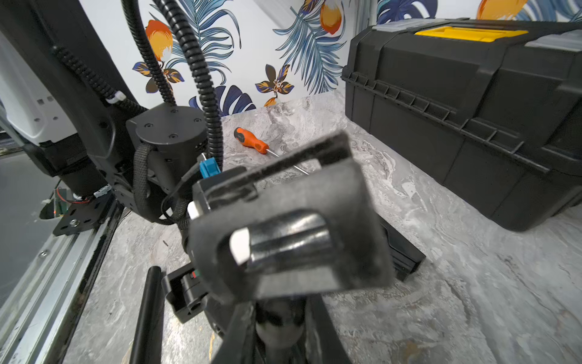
the orange-handled screwdriver at (252, 143) lateral offset from jaws (inches) ... left: 3
fingers to the orange-handled screwdriver at (252, 143) forward along the gripper's pointing direction (inches) ... 15
